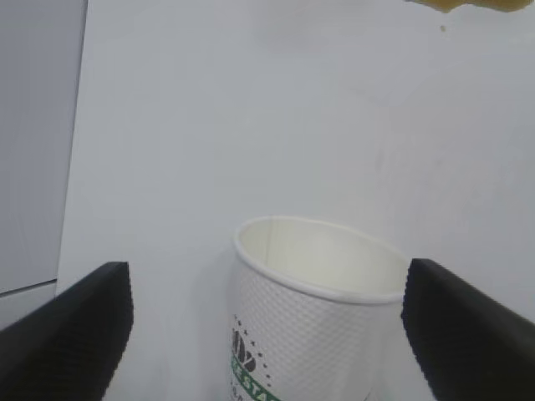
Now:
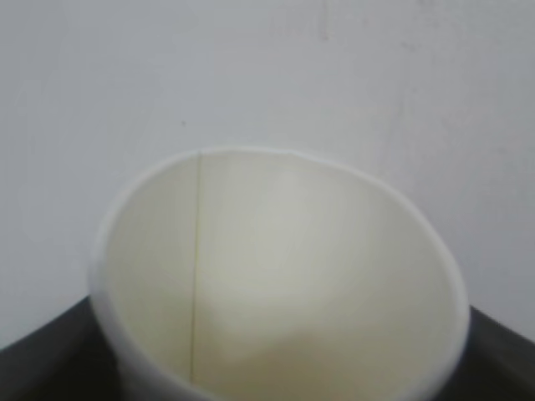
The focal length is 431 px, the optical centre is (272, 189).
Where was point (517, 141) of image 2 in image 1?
[492, 253]
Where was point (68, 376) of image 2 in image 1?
on the gripper
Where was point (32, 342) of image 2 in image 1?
on the gripper
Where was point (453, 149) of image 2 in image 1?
[452, 251]
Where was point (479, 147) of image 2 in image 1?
[469, 252]
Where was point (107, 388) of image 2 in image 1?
on the gripper
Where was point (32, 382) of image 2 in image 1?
on the gripper
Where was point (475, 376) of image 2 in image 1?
on the gripper
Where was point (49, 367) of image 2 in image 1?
on the gripper
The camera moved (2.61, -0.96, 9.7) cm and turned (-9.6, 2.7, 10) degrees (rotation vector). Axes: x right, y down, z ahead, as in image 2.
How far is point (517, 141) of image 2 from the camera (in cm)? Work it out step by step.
In image 1: (492, 253)
Lens distortion: small
With the camera's turn undone = (492, 253) rotated by (9.6, -2.7, -10) degrees = (468, 144)
Shift in x = 468 - 517 = -49 px
Pixels from centre = 468 - 272 = 196 px
Depth = (focal length * move right - pixels from centre * move ahead) / shift = (431 * 2.61 - 196 * 9.7) / (-49) = (1124.91 - 1901.2) / (-49) = -776.29 / (-49) = 15.8 cm
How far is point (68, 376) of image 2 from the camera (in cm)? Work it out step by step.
In image 1: it moves with the camera, so can't triangulate
Estimated depth ~ 8.7 cm
